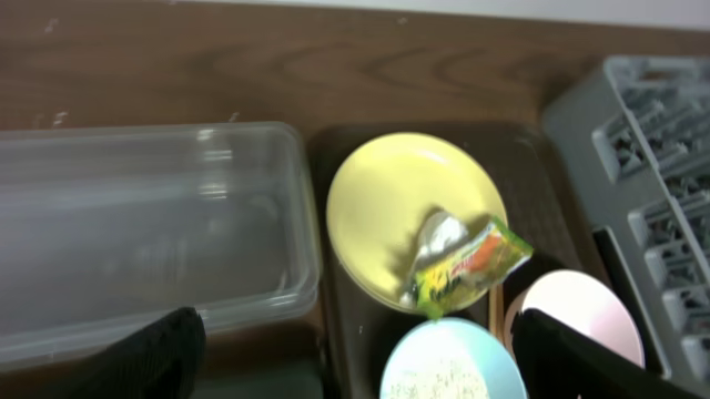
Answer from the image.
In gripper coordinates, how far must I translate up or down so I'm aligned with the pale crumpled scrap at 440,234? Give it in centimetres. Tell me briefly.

It's 10.4 centimetres down.

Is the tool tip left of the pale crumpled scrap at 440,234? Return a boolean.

true

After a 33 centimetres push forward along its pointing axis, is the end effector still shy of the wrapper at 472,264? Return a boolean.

false

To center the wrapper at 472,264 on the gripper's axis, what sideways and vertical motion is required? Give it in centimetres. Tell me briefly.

Move 10.7 centimetres right and 12.9 centimetres down.

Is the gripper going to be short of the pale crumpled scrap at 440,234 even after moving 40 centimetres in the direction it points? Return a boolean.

false

